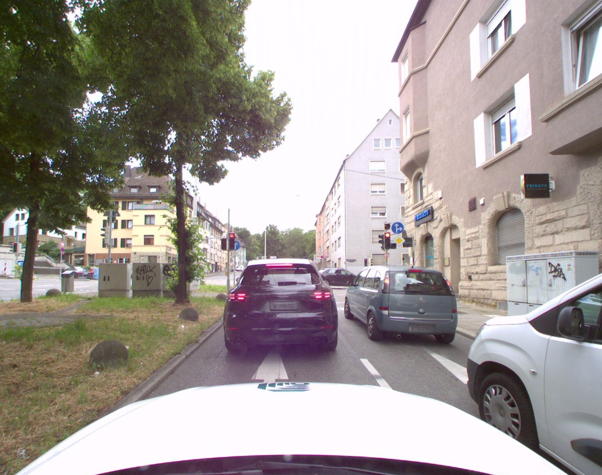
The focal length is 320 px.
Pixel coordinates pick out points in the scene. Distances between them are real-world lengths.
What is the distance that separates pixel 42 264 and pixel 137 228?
1332 cm

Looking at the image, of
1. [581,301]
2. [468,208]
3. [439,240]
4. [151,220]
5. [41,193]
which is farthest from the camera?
[151,220]

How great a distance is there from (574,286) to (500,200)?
9.31m

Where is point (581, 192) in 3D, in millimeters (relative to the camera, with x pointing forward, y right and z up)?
(7852, 6402, 979)

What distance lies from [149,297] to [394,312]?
7.77m

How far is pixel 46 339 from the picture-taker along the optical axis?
4.78 m

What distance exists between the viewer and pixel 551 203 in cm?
866

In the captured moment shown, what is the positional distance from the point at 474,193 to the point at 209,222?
63564 millimetres

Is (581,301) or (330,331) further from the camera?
(330,331)

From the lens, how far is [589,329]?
2.26 m

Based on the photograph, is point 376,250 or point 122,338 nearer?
point 122,338

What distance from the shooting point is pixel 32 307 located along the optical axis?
28.0ft

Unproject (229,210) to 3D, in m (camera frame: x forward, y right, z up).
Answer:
(15.81, -3.62, 1.31)

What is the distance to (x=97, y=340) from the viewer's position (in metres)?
5.02

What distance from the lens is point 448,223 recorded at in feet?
45.1

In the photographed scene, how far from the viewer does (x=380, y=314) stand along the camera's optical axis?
20.7 ft

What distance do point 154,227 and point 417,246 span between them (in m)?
40.5

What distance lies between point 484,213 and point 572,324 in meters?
10.4

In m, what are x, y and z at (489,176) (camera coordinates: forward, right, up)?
(11.25, 6.27, 1.97)

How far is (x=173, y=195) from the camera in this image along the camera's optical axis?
9.93 meters

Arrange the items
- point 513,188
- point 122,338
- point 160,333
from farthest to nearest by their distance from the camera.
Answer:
point 513,188 > point 160,333 > point 122,338

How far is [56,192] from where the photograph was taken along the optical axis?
9.70 meters

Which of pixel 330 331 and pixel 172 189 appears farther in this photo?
pixel 172 189
